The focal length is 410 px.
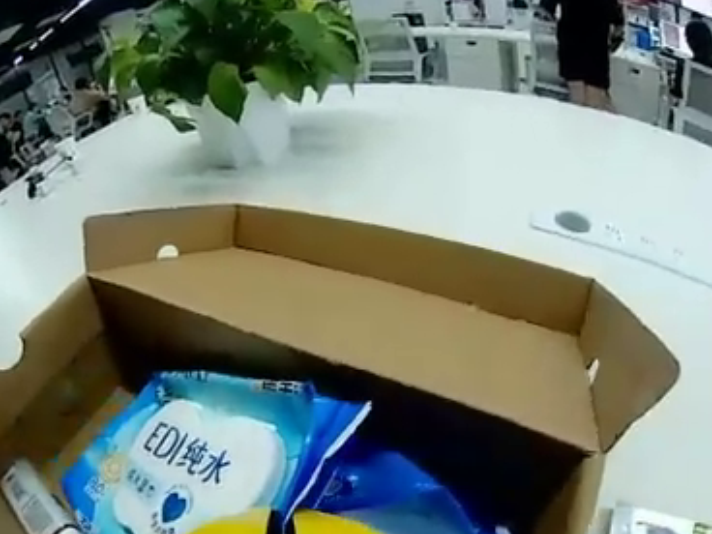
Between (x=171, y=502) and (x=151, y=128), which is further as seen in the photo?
(x=151, y=128)

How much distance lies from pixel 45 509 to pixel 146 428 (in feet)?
0.337

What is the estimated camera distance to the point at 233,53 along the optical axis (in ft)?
1.506

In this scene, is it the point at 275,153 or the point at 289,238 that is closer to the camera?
the point at 289,238

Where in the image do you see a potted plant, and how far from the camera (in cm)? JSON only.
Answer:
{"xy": [240, 59], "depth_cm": 46.5}

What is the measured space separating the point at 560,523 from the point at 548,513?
15 mm

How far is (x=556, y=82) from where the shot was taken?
239.0 cm

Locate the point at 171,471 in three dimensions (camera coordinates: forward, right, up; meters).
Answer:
(0.125, -0.067, -0.075)

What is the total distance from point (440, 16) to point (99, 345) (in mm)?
5556

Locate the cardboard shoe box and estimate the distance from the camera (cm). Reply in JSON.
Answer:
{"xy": [376, 329], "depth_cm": 18.9}

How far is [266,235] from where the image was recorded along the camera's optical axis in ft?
1.128

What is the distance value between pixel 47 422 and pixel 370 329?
22.1cm

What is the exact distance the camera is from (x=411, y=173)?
1.631 ft

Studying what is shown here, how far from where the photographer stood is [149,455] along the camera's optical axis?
0.435 feet

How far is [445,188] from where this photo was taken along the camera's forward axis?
1.484ft

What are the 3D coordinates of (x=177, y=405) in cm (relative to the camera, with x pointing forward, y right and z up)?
(14.9, -7.3, -5.7)

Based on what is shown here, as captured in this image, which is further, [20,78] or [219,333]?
[20,78]

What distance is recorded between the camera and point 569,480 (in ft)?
0.353

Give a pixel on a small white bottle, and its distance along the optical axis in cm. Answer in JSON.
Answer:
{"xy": [53, 533], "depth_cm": 13.3}

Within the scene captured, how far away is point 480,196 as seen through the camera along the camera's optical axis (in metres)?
0.430
